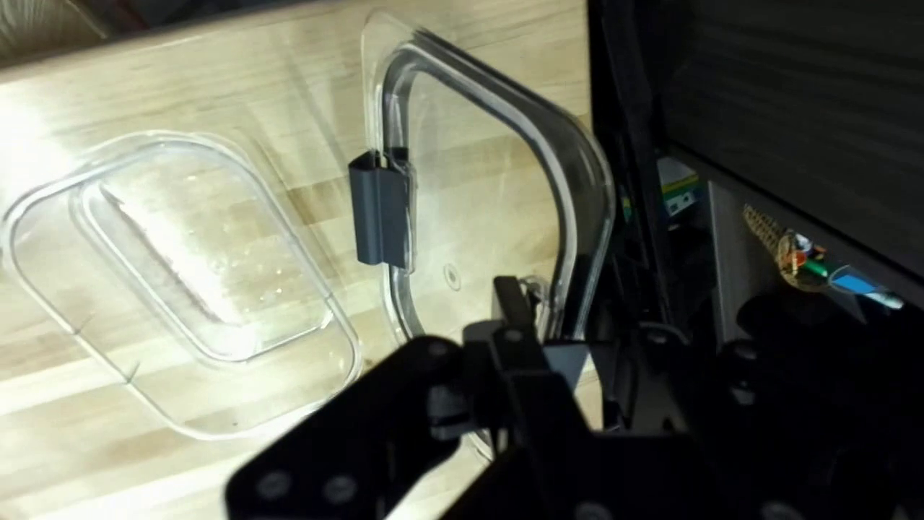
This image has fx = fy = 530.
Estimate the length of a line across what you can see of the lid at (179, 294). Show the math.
Physical size ≈ 16.5 cm
Endpoints: (91, 355), (293, 217)
Size in the image = √((293 - 91)² + (355 - 217)²) = 245 px
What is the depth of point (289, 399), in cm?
40.7
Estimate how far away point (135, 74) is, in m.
0.273
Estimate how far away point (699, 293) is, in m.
0.743
